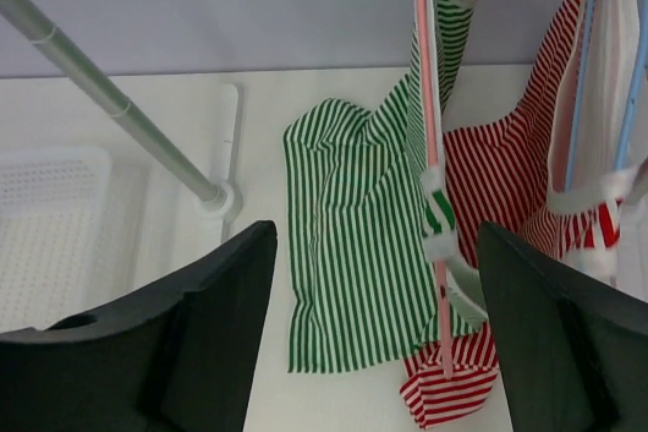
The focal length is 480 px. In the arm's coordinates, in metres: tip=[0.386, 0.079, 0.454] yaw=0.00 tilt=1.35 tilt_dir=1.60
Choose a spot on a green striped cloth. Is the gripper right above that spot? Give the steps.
Green striped cloth: pixel (363, 283)
Where the gripper would land: (426, 364)
Gap right in the picture ≈ -0.072 m
Gap up in the picture ≈ 0.093 m
Picture right, in the arm's axes = (cos(yaw), sin(yaw)) = (cos(0.00), sin(0.00)) = (1.000, 0.000)
Picture up, in the arm's axes = (-sin(yaw), cos(yaw)) = (0.000, 1.000)
Move = gap right × picture right + gap up × picture up = -0.072 × (1.000, 0.000) + 0.093 × (0.000, 1.000) = (-0.072, 0.093) m
Target = tip + move = (0.386, 0.079) + (-0.072, 0.093) = (0.314, 0.172) m
Length of the move = √((-0.072)² + 0.093²) = 0.118 m
Lined up (within 0.02 m)? 0.118 ≥ 0.02, so no
